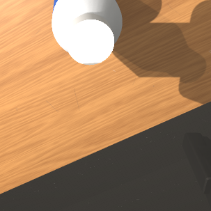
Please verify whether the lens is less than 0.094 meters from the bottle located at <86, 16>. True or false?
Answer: false
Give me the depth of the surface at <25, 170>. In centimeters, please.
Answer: Roughly 41.3 centimeters.
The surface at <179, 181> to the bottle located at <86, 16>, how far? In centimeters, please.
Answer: Best guess: 139.8 centimeters.
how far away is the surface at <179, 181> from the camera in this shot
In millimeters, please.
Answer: 1505 millimeters from the camera.
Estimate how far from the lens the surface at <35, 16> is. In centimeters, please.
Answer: 31.3 centimeters, roughly.
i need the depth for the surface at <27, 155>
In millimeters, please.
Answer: It's roughly 400 millimeters from the lens.
